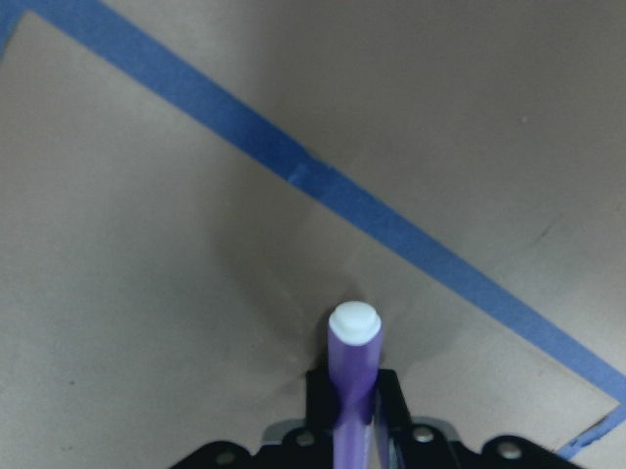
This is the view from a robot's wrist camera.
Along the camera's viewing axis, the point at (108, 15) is 9.4 centimetres out.
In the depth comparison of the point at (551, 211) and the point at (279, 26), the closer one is the point at (279, 26).
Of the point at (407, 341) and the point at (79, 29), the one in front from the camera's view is the point at (79, 29).
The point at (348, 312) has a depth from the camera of 13.6 centimetres.
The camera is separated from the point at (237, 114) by 10.7 centimetres.
